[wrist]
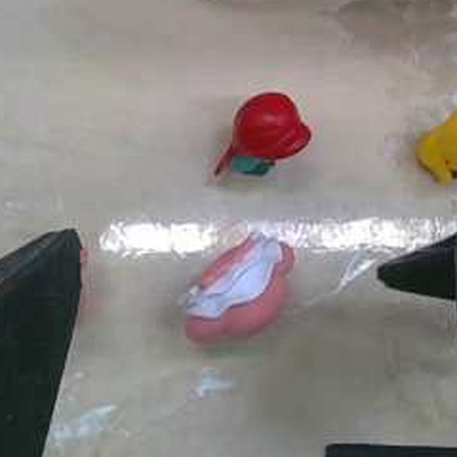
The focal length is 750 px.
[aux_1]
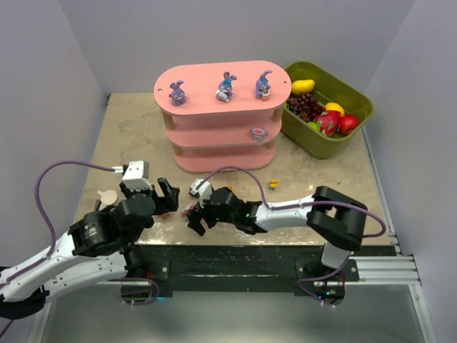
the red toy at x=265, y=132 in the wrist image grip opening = 3.2 cm
